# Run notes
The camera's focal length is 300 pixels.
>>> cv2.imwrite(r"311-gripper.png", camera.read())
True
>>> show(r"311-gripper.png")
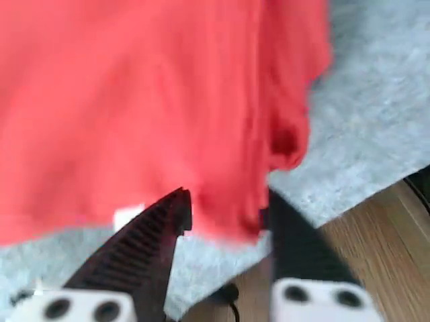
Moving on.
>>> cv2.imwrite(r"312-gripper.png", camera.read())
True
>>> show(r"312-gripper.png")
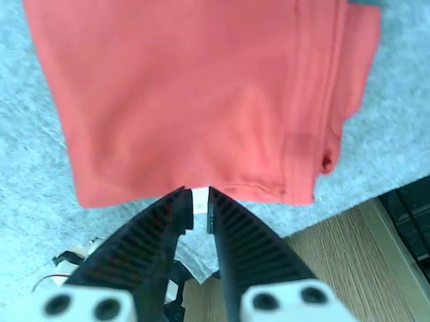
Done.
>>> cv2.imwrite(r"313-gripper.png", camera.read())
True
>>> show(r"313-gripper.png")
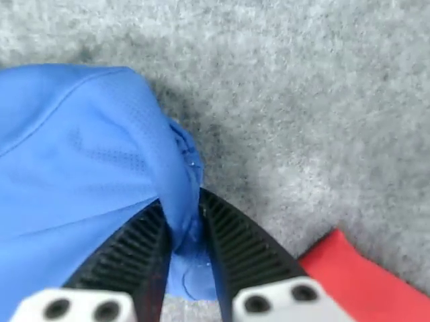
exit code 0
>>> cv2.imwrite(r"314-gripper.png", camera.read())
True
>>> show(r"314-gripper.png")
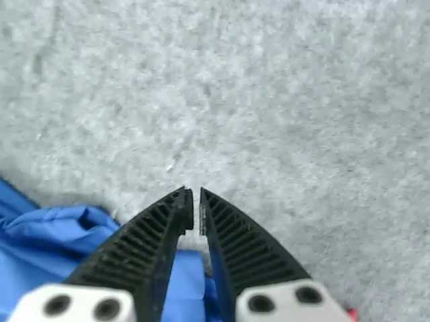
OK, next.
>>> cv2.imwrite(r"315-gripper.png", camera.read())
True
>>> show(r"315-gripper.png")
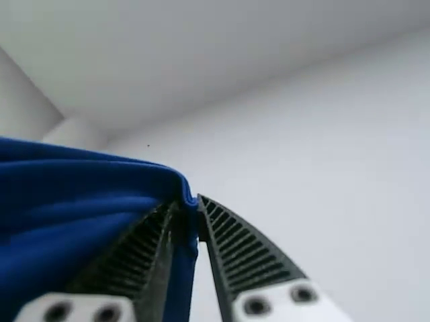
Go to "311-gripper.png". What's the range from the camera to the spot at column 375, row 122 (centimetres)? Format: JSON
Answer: {"answer_cm": 11.8}
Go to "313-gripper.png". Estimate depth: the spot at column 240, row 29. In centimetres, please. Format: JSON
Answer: {"answer_cm": 11.8}
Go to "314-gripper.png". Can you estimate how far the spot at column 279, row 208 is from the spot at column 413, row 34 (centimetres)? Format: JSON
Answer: {"answer_cm": 11.3}
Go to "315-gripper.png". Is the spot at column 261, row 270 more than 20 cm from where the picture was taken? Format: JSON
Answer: {"answer": false}
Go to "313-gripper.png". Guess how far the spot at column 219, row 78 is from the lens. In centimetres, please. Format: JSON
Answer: {"answer_cm": 12.6}
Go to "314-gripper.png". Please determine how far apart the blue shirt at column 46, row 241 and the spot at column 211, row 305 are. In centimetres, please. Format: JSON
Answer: {"answer_cm": 10.9}
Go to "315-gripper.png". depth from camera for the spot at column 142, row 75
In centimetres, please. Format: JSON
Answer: {"answer_cm": 80.6}
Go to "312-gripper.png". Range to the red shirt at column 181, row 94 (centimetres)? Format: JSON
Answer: {"answer_cm": 17.1}
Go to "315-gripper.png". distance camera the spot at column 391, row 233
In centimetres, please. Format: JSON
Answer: {"answer_cm": 31.9}
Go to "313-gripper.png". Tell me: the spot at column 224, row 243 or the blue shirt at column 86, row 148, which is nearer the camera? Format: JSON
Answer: {"answer": "spot at column 224, row 243"}
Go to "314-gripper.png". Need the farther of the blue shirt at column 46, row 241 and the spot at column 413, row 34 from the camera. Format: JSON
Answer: {"answer": "blue shirt at column 46, row 241"}
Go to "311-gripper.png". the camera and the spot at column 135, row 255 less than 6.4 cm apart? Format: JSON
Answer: {"answer": false}
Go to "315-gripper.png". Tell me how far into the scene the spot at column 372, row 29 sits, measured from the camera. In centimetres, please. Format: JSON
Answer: {"answer_cm": 65.9}
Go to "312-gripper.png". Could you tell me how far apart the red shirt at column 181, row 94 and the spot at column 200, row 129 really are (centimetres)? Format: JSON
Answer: {"answer_cm": 2.3}
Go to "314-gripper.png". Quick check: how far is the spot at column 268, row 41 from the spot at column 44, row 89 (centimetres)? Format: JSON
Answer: {"answer_cm": 11.7}
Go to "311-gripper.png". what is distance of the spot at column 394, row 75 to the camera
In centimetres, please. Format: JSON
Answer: {"answer_cm": 10.8}
